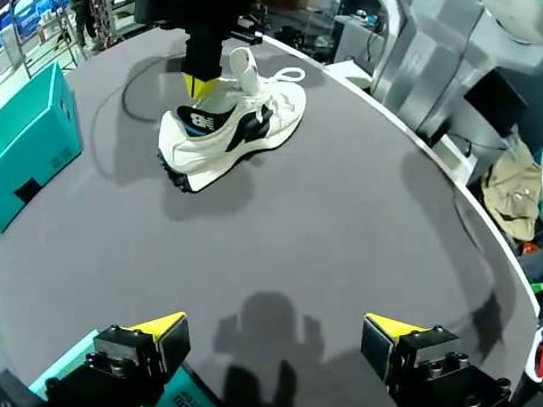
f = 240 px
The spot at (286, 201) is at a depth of 37 centimeters.
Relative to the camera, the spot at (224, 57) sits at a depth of 58 centimeters.
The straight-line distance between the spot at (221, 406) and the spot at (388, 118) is 64 centimeters.
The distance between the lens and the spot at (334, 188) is 39 centimeters.
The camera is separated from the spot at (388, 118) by 51 centimeters.
